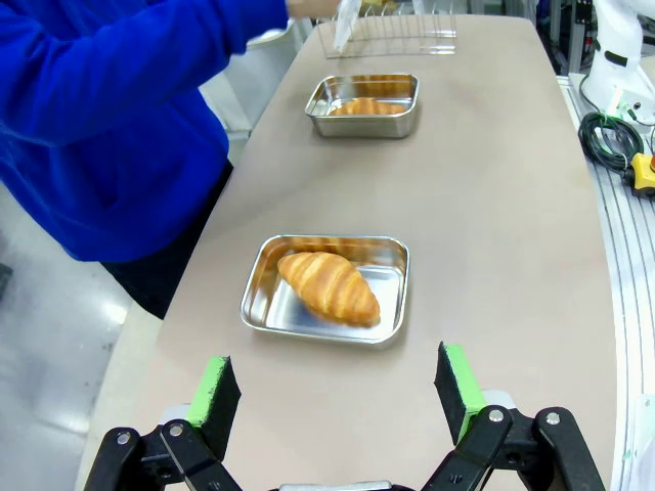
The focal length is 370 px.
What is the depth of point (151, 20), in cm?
30.0
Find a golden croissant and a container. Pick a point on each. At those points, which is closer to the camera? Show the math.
Golden croissant: at (323, 278), depth ≈ 42.3 cm
Container: at (396, 87), depth ≈ 61.4 cm
Compare the depths: 42.3 < 61.4
Closer to the camera: golden croissant
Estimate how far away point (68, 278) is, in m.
1.956
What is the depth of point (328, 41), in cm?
84.3
